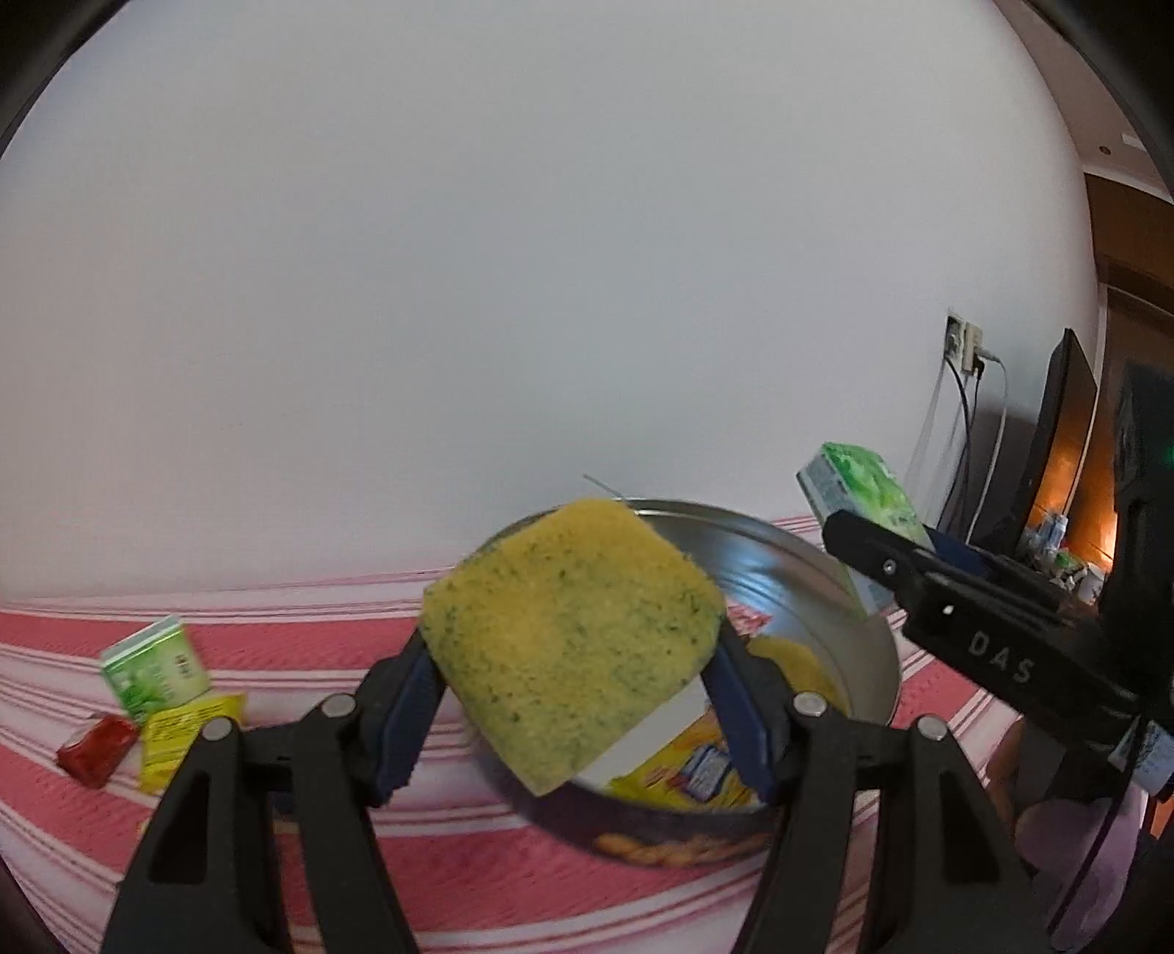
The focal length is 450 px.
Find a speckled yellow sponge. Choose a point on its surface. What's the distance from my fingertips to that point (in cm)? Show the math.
Where the fingertips would meet: pixel (578, 631), depth ≈ 13.1 cm
Speckled yellow sponge: pixel (564, 630), depth ≈ 9.8 cm
Forward = object depth - fingertip depth = 9.8 - 13.1 = -3.3 cm
Right of the fingertips ≈ -0.3 cm
Down from the fingertips ≈ -0.9 cm
Total distance = sqrt(forward^2 + right^2 + down^2) = sqrt((-3.3)^2 + (-0.3)^2 + (-0.9)^2) = 3.4 cm
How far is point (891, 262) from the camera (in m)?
0.367
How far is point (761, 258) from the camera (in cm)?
32.9
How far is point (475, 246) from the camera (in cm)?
26.1
